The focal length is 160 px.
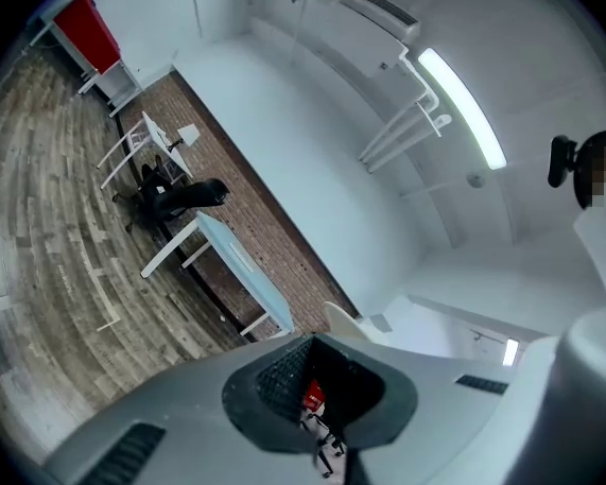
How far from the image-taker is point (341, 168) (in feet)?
7.128

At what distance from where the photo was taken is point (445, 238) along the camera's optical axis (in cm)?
202.9

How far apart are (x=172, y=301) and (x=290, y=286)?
1.387 m

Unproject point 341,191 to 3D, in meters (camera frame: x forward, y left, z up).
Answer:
(2.158, -0.528, 0.719)

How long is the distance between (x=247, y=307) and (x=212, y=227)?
124.8 cm

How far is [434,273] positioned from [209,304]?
3208 millimetres

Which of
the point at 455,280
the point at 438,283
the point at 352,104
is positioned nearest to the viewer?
the point at 455,280

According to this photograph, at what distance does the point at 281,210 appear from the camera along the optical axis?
2136 millimetres

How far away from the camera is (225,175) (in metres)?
2.016

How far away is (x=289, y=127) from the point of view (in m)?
2.050

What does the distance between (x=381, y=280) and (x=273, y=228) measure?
176.2 centimetres

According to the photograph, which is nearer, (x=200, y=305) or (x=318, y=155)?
(x=200, y=305)

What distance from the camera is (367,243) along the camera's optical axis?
7.221 feet

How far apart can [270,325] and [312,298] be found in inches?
27.68

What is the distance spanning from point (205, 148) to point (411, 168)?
2.975 m

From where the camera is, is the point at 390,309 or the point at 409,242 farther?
the point at 409,242

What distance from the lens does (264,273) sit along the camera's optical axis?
206.3 centimetres

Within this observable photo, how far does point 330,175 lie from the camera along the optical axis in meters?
2.137

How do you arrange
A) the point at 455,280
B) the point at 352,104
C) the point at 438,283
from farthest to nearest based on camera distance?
the point at 352,104, the point at 438,283, the point at 455,280

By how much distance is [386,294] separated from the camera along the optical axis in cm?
221.6

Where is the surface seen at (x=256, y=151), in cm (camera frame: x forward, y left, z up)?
(196.3, 62.8, 121.7)

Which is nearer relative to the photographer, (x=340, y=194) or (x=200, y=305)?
(x=200, y=305)

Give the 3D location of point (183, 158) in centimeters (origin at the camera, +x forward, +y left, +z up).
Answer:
(190.4, 173.4, 122.1)
